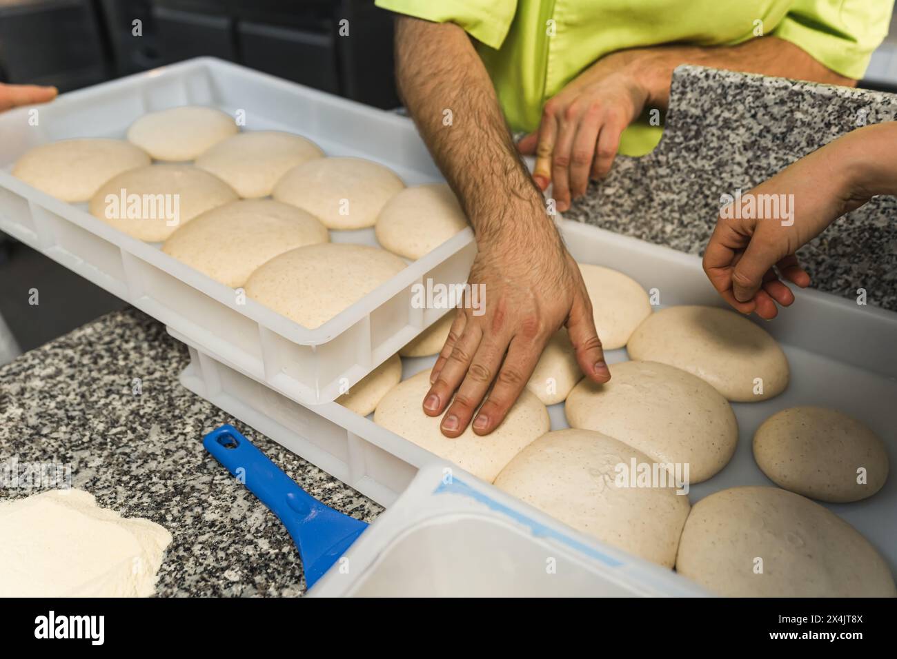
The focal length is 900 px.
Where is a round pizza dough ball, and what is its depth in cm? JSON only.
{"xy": [595, 493], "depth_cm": 77.2}
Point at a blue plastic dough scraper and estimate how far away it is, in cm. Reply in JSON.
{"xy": [287, 502], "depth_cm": 77.3}
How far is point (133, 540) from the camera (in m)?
0.741
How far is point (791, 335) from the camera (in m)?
0.975
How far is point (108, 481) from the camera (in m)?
0.800
